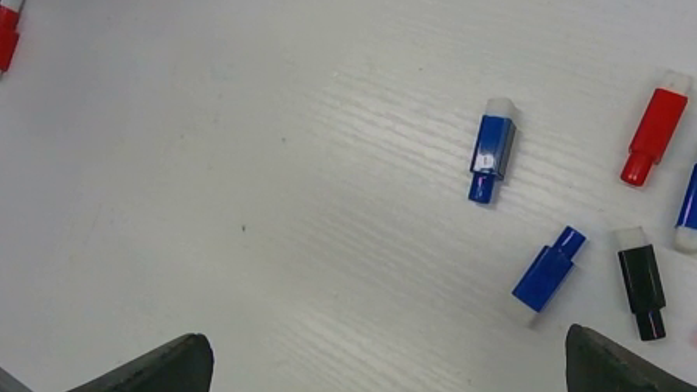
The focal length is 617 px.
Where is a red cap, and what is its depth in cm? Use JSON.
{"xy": [655, 134], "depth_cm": 21.3}
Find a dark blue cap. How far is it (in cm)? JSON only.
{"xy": [491, 148], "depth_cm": 23.4}
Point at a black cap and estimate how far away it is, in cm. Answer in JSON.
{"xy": [640, 287], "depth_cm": 21.3}
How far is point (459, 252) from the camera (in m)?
0.249
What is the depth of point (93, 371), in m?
0.313
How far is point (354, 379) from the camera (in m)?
0.263
